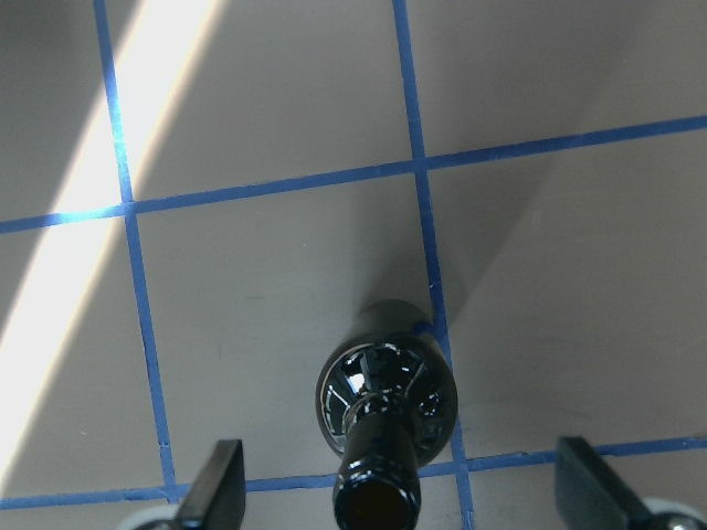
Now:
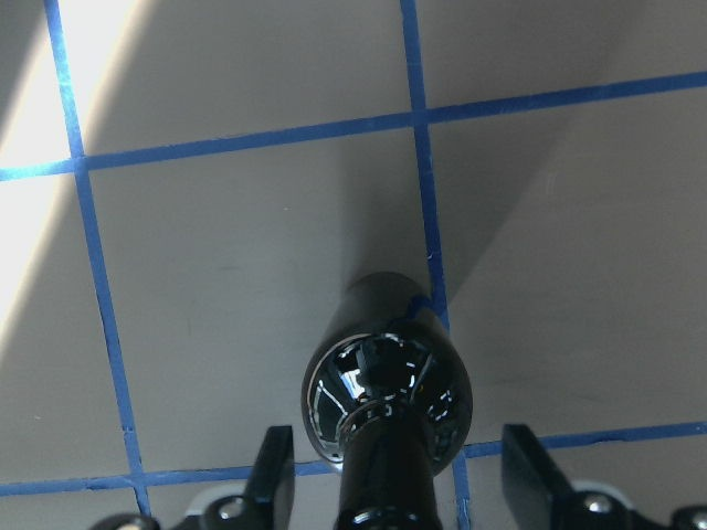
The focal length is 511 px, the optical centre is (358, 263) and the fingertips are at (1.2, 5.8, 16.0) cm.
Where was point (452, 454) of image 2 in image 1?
[439, 446]
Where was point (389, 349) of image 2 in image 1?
[387, 356]
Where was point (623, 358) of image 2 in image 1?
[610, 377]
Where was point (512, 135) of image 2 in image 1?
[501, 178]
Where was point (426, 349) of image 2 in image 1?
[420, 358]
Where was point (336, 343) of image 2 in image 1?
[343, 353]
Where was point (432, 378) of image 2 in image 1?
[423, 381]
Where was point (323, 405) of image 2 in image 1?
[332, 406]
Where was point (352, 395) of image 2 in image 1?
[355, 392]
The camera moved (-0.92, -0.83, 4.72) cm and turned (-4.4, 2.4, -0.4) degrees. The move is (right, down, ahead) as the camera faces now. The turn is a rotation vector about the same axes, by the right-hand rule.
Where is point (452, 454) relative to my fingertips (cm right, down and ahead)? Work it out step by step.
In image 1: (439, 446)
Lens distortion: small
With the camera's turn undone = (439, 446) rotated by (4.4, -2.4, 0.4) degrees = (414, 402)
Shift in y = 402 - 454 = -52 px
Pixels from centre = 402 - 263 = 139 px
Depth = (focal length * move down - pixels from centre * move ahead) / shift = (511 * (-0.83) - 139 * 4.72) / (-52) = (-424.13 - 656.08) / (-52) = -1080.21 / (-52) = 20.8 cm
Right of the camera = (x - centre x) * depth / focal length = (452 - 358) * 20.8 / 511 = 3.8 cm
Down from the camera = (y - centre y) * depth / focal length = (454 - 263) * 20.8 / 511 = 7.8 cm
From the fingertips = (right, down, depth) - fingertips = (3.8, 7.8, 20.8) - (1.2, 5.8, 16.0) = (2.6, 2.0, 4.8) cm
Between the fingers? no
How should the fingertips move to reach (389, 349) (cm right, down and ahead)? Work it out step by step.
In image 1: (387, 356)
Lens distortion: small
With the camera's turn undone = (387, 356) rotated by (4.4, -2.4, 0.4) degrees = (365, 316)
Shift in y = 316 - 349 = -33 px
Pixels from centre = 316 - 263 = 53 px
Depth = (focal length * move down - pixels from centre * move ahead) / shift = (511 * (-0.83) - 53 * 4.72) / (-33) = (-424.13 - 250.16) / (-33) = -674.29 / (-33) = 20.4 cm
Right of the camera = (x - centre x) * depth / focal length = (389 - 358) * 20.4 / 511 = 1.2 cm
Down from the camera = (y - centre y) * depth / focal length = (349 - 263) * 20.4 / 511 = 3.4 cm
From the fingertips = (right, down, depth) - fingertips = (1.2, 3.4, 20.4) - (1.2, 5.8, 16.0) = (0.0, -2.4, 4.4) cm
Between the fingers? no
